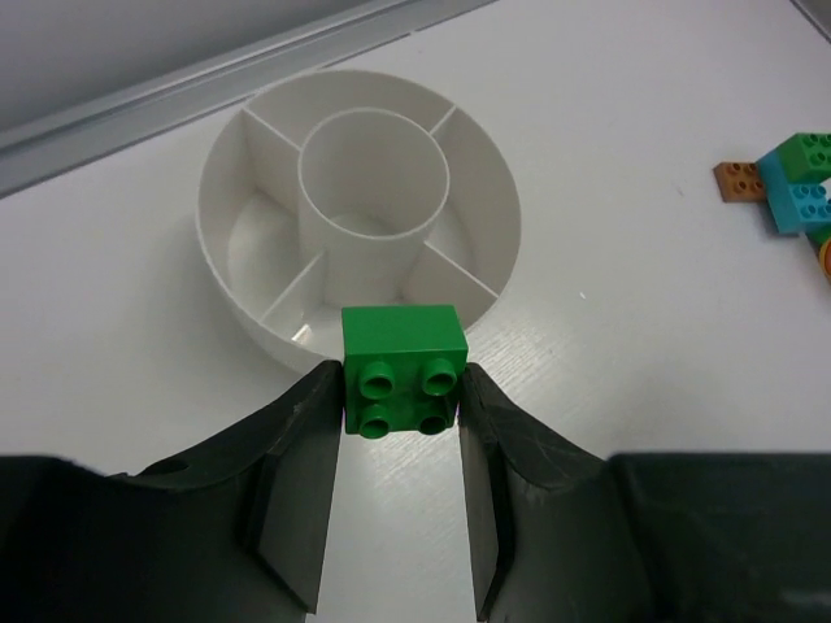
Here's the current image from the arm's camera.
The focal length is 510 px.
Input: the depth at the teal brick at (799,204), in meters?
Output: Its depth is about 0.373 meters.
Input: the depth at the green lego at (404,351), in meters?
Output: Its depth is about 0.126 meters.
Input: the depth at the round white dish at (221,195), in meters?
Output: Its depth is about 0.249 meters.
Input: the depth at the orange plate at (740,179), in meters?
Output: Its depth is about 0.391 meters.
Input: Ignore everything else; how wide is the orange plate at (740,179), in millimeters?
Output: About 35 millimeters, judging by the image.
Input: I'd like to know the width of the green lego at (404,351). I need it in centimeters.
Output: Looks like 3.1 centimeters.
